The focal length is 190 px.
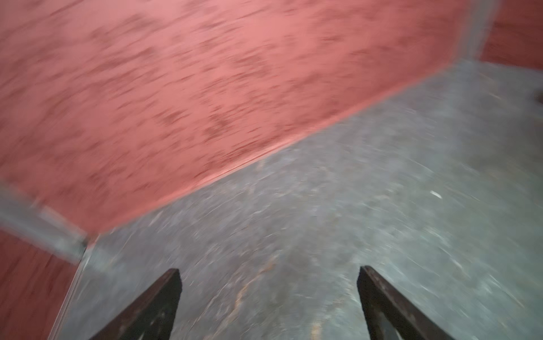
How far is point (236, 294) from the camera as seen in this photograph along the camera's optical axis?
288 mm

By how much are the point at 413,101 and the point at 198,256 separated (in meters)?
0.615

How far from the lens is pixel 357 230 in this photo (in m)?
0.304

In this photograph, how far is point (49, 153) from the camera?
363mm

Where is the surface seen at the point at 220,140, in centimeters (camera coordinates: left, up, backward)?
(12.1, 6.3, -46.9)

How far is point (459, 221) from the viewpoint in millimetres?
273

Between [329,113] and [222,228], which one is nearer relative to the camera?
[222,228]

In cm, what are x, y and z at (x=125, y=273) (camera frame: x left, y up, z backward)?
(28.0, -19.1, -36.9)

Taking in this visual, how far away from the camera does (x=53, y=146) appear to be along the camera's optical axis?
1.180 feet

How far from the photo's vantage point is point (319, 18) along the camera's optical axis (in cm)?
39.9

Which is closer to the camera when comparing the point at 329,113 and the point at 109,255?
the point at 109,255

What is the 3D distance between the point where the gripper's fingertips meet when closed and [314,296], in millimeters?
207

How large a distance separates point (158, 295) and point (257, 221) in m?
0.298

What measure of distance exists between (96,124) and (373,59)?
2.109 feet

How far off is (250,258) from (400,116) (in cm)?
46.5

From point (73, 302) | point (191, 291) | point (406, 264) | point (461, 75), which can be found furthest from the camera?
point (461, 75)

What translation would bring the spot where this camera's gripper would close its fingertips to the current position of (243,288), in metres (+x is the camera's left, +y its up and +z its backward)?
(0.040, -0.121, -0.197)

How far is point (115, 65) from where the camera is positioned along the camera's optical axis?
328 mm

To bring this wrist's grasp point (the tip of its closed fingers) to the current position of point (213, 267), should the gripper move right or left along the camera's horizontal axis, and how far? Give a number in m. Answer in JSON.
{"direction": "left", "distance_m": 0.098}

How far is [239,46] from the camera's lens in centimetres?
37.5

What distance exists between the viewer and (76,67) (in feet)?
1.025

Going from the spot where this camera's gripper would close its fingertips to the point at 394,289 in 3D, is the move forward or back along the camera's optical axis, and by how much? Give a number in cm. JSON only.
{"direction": "back", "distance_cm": 1.9}

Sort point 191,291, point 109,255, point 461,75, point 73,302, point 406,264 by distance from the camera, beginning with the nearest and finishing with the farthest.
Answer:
point 406,264, point 191,291, point 73,302, point 109,255, point 461,75

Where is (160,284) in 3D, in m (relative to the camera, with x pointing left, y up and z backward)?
(0.047, -0.046, -0.081)

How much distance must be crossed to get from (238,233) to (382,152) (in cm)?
33.5

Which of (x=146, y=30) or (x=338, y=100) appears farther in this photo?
(x=338, y=100)

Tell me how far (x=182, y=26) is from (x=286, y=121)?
28.7 centimetres
